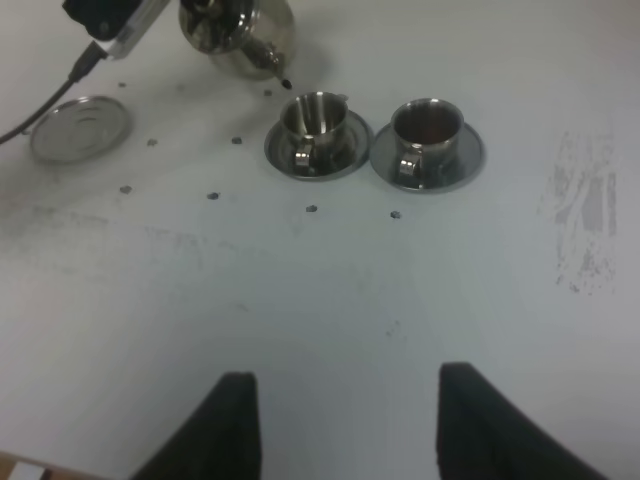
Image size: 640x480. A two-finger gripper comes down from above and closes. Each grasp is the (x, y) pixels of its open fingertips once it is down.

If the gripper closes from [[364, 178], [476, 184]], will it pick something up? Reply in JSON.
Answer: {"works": false, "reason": "slips"}

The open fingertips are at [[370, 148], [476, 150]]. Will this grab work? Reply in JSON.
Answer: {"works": true}

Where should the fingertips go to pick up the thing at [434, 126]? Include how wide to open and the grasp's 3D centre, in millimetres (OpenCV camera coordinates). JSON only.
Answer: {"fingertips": [[369, 152], [476, 152]], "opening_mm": 88, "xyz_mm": [83, -74, 510]}

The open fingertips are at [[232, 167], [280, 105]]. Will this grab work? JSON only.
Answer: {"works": false, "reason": "misses"}

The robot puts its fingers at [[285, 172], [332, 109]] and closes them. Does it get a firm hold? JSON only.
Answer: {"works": true}

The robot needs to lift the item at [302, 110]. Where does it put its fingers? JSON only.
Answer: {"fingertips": [[267, 154], [364, 132]]}

